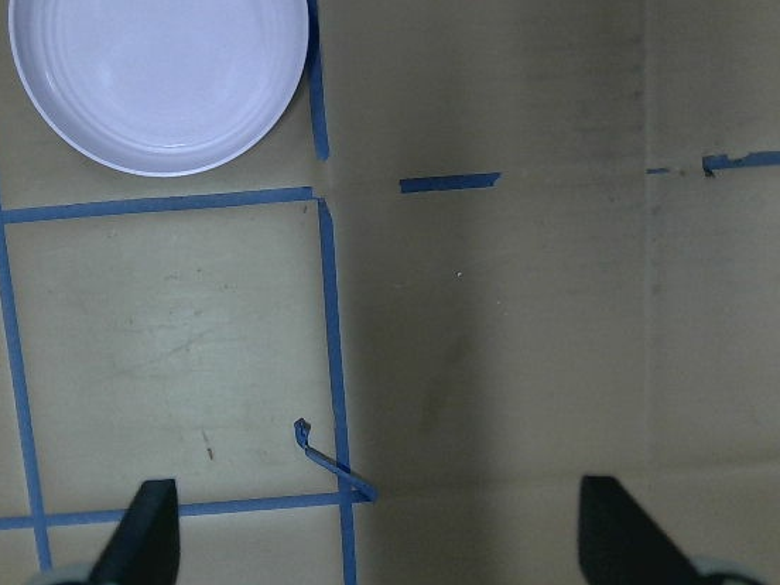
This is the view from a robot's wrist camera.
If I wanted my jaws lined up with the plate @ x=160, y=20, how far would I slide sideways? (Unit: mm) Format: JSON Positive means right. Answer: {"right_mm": -131}
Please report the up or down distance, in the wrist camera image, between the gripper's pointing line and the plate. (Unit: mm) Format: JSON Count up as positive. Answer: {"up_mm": 185}
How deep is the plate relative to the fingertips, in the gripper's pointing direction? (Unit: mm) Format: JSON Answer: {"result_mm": 313}
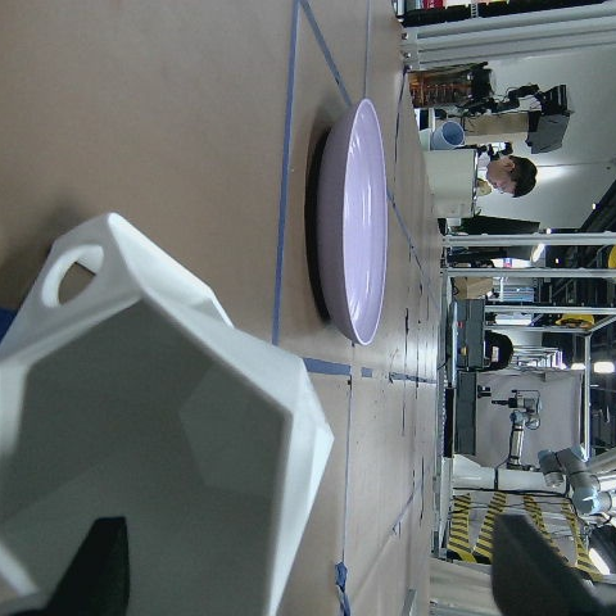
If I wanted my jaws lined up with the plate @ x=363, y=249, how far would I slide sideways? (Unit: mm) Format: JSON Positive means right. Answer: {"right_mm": 80}
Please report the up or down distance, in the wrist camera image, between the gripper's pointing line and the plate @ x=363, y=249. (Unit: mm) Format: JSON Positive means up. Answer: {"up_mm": 72}
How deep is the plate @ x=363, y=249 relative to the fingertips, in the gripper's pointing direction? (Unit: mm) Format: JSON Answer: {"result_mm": 415}
